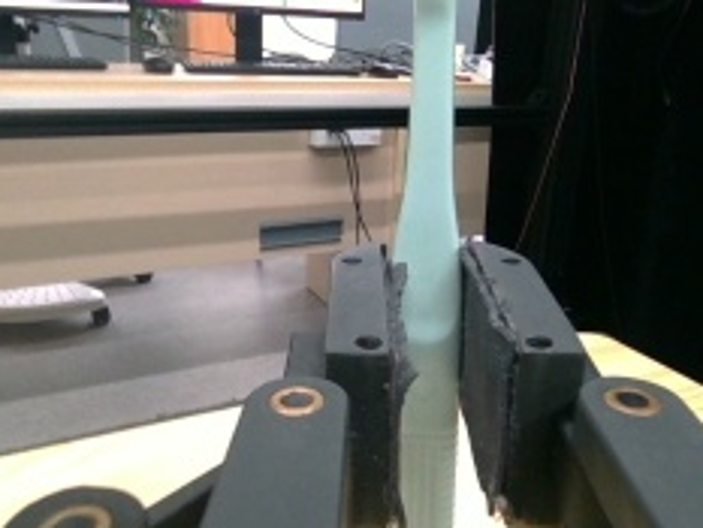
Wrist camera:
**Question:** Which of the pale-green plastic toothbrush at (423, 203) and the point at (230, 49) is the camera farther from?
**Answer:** The point at (230, 49)

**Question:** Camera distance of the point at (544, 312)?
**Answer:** ~0.08 meters

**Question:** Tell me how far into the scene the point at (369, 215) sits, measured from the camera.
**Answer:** ~1.68 meters

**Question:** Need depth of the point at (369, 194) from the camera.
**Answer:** ~1.66 meters

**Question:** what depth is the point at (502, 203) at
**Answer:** ~1.50 meters

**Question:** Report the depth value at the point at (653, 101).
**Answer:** ~1.38 meters

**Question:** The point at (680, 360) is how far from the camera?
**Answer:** ~1.39 meters

